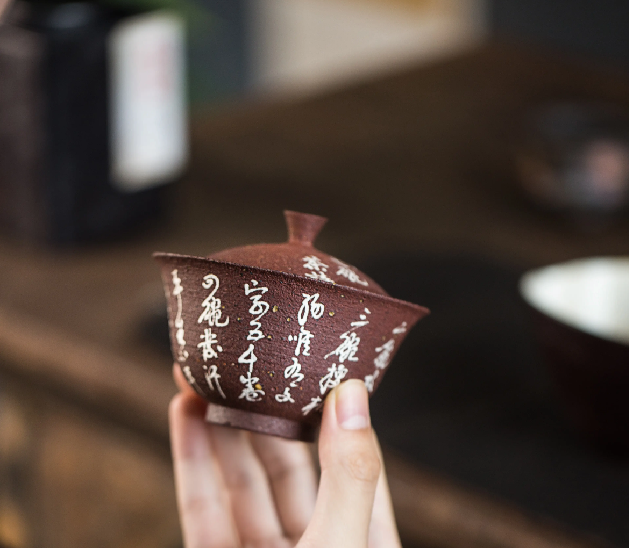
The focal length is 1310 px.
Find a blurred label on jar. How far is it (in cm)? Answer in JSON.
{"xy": [147, 101], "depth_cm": 78.5}
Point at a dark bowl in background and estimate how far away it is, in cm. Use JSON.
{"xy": [586, 340], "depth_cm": 52.9}
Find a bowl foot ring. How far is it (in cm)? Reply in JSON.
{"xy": [260, 423], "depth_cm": 42.3}
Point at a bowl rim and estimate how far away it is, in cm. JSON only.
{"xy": [296, 276], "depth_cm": 39.4}
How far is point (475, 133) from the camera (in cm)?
103.1
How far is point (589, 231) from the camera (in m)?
0.833
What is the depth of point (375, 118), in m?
1.077
